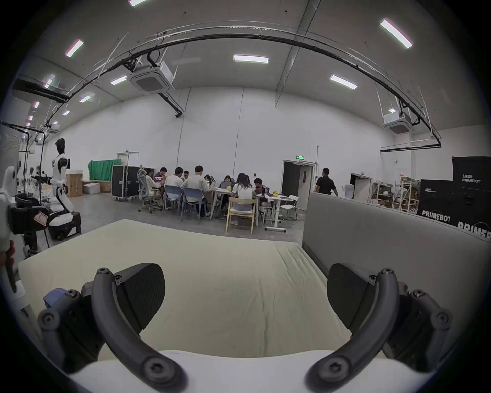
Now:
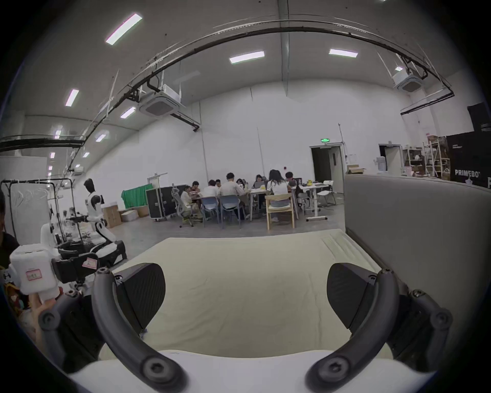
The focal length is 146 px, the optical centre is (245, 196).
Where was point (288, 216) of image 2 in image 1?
[248, 222]
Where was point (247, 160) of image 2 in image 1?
[220, 159]
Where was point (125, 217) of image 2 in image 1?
[87, 189]
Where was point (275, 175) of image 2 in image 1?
[243, 179]
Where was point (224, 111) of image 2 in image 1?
[211, 105]
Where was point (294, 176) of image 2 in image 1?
[263, 184]
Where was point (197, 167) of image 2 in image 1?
[169, 153]
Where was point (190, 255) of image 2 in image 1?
[142, 241]
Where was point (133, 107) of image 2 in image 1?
[126, 76]
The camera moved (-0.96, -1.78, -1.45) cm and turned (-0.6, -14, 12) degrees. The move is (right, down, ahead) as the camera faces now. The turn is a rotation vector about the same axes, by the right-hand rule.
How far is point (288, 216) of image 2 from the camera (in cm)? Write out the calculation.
Same point in image 1: (248, 222)
Lens distortion: small
Without the rotation = (248, 222) rotated by (0.6, 14, -12) degrees = (290, 216)
Disparity in x = 290 - 288 = 2 px, too small to triangulate
Estimated depth ~ 373.0 cm
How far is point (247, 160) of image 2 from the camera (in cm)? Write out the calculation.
Same point in image 1: (220, 159)
Lens distortion: small
Without the rotation = (220, 159) rotated by (0.6, 14, -12) degrees = (248, 160)
Disparity in x = 248 - 247 = 1 px, too small to triangulate
Estimated depth ~ 608.4 cm
